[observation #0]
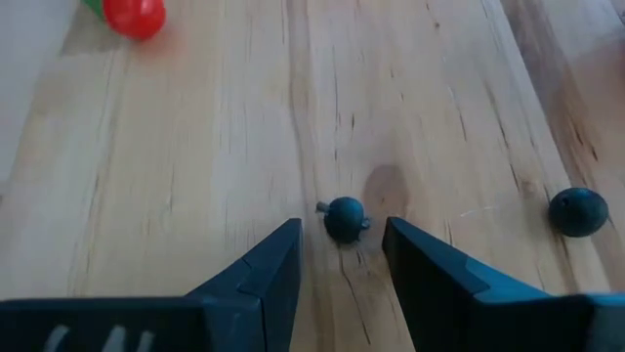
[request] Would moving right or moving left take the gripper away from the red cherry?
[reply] Right
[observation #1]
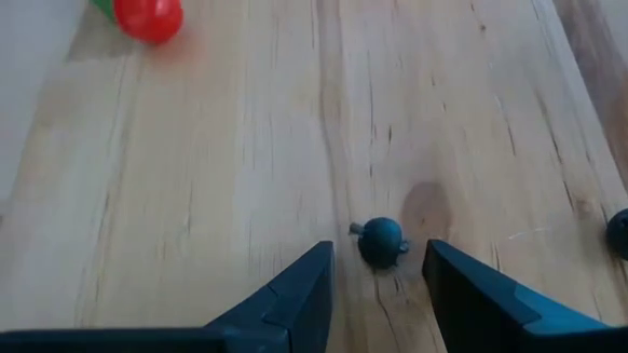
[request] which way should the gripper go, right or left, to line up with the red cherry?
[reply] Left
